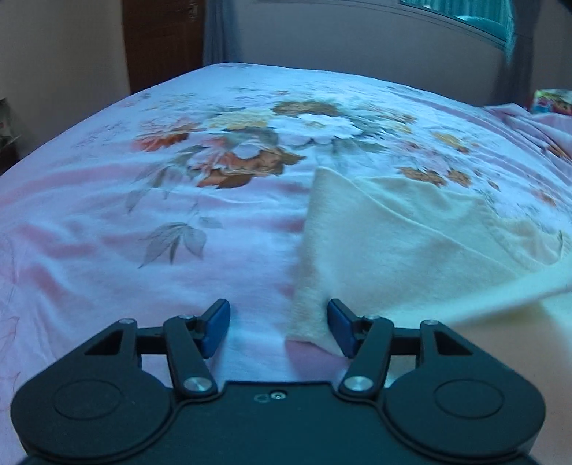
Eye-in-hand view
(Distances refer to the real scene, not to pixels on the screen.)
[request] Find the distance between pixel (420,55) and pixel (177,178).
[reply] 1670 mm
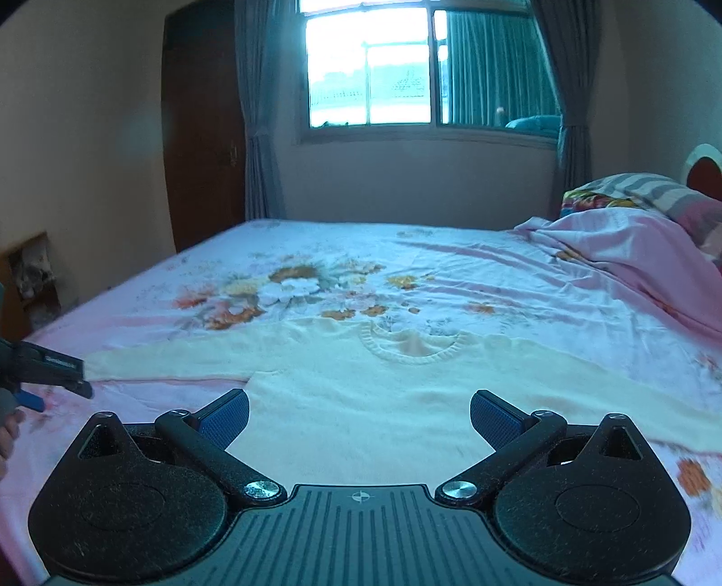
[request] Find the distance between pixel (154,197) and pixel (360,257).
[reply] 2323 mm
